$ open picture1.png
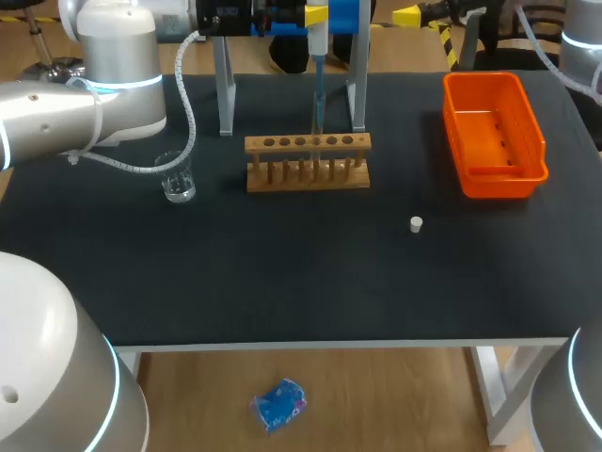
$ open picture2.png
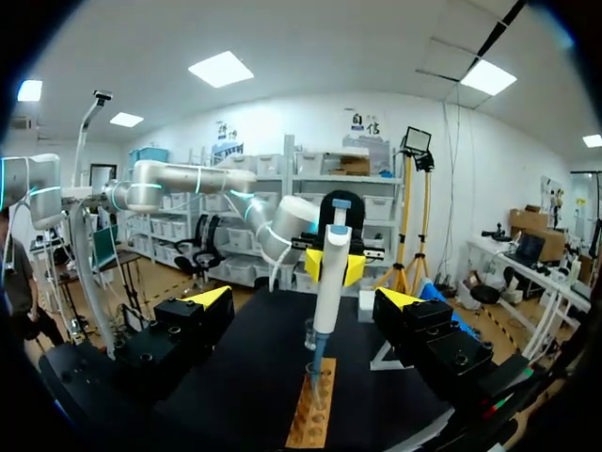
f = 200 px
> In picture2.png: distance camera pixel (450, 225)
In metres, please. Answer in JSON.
{"answer_m": 2.06}
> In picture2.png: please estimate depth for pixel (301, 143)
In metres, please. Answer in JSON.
{"answer_m": 2.43}
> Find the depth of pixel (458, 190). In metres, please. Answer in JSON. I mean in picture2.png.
{"answer_m": 2.03}
